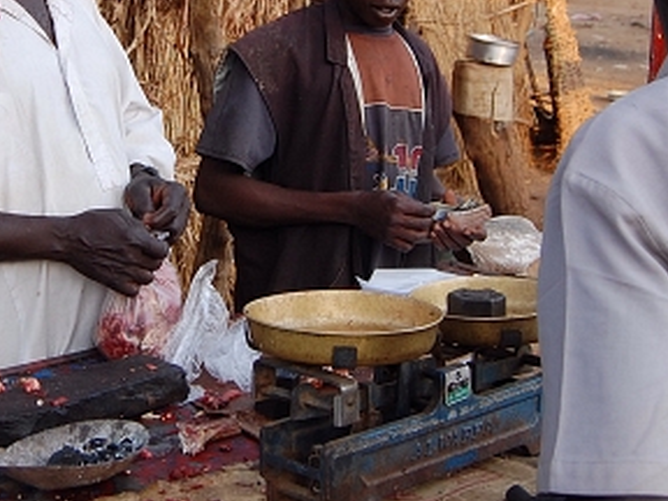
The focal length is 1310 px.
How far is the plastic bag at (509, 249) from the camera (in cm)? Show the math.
Edge pixels: (467, 247), (541, 247)
Real size ≈ 18.7 cm
Apparent size = 541 − 467 = 74 px
Depth = focal length × real size / apparent size = 1310 × 18.7 / 74 = 331.0 cm
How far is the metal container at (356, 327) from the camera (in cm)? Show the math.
Edge pixels: (244, 317), (443, 317)
Real size ≈ 37.5 cm
Apparent size = 443 − 244 = 199 px
Depth = focal length × real size / apparent size = 1310 × 37.5 / 199 = 246.9 cm
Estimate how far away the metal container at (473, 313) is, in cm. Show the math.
Edge pixels: (411, 296), (537, 293)
Real size ≈ 23.8 cm
Apparent size = √((537 − 411)² + (296 − 293)²) = 126 px
Depth = focal length × real size / apparent size = 1310 × 23.8 / 126 = 247.4 cm
